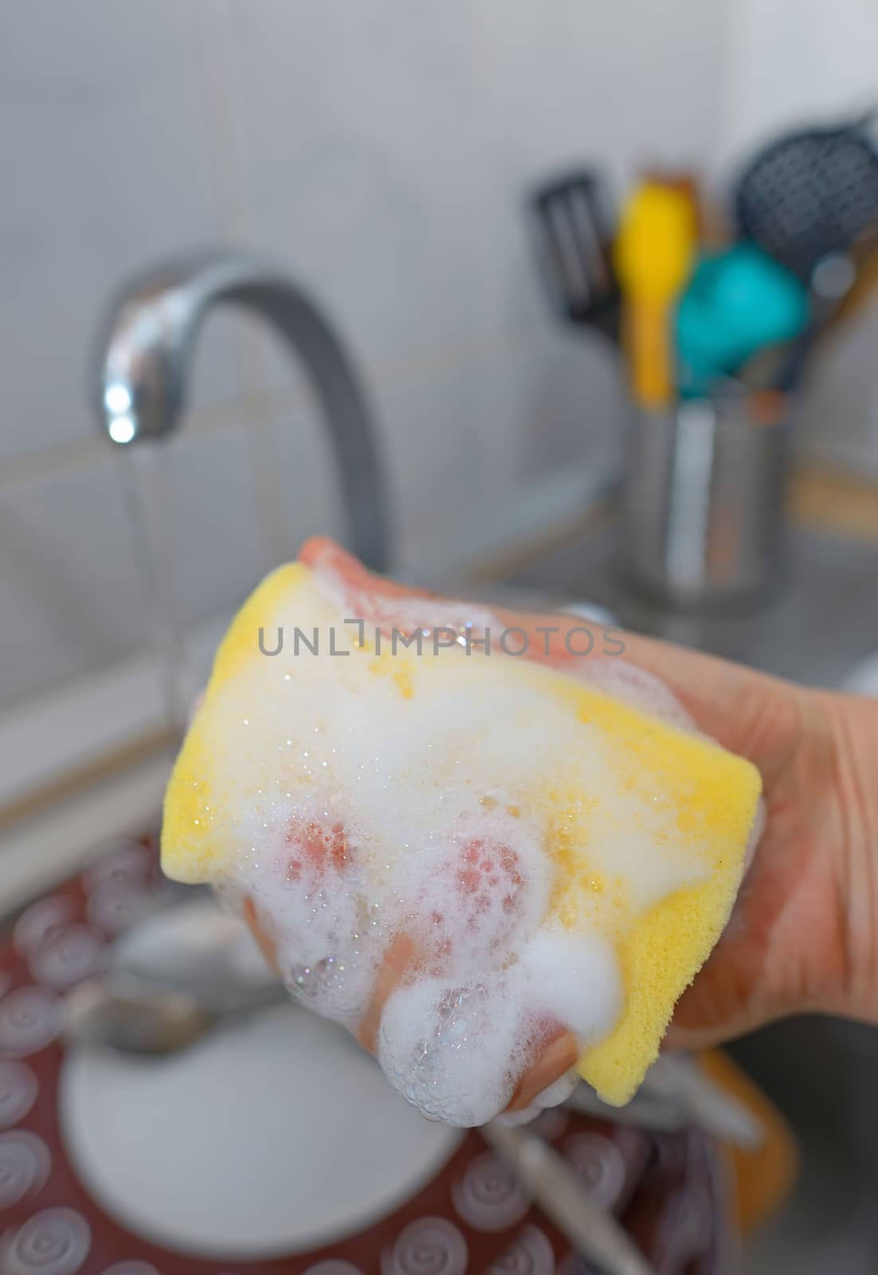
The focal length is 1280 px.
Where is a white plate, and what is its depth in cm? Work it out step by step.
Location: (246, 1139)
Opposite edges: (63, 1131), (456, 1143)
Span in pixels = √((456 − 63)² + (1143 − 1131)²) = 393 px
True span ≈ 15.9 cm
Distance from the camera = focal length × true span ÷ span in pixels = 1280 × 15.9 ÷ 393 = 51.8 cm
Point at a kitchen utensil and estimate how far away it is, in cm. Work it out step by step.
Location: (652, 284)
Opposite edges: (648, 407), (655, 182)
Span in pixels = √((655 − 648)² + (407 − 182)²) = 225 px
True span ≈ 13.3 cm
Distance from the camera = focal length × true span ÷ span in pixels = 1280 × 13.3 ÷ 225 = 75.7 cm
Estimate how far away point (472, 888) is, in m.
0.385
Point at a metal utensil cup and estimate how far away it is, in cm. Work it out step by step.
Location: (705, 500)
Opposite edges: (695, 607), (715, 398)
Span in pixels = √((715 − 695)² + (607 − 398)²) = 210 px
True span ≈ 13.3 cm
Distance from the camera = focal length × true span ÷ span in pixels = 1280 × 13.3 ÷ 210 = 81.1 cm
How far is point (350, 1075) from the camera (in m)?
0.543
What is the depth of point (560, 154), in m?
0.846
